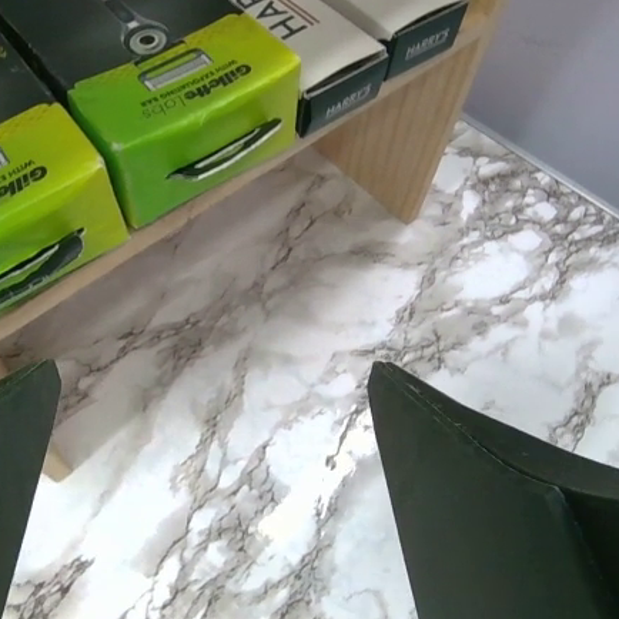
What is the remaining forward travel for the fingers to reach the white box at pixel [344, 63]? 7.4 inches or so.
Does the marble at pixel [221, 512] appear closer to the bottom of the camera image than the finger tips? Yes.
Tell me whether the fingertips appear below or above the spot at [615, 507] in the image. The fingertips appear above the spot at [615, 507] in the image.
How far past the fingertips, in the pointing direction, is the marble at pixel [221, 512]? Approx. 2.6 inches.
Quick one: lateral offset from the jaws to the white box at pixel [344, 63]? 2.4 inches to the right, approximately.
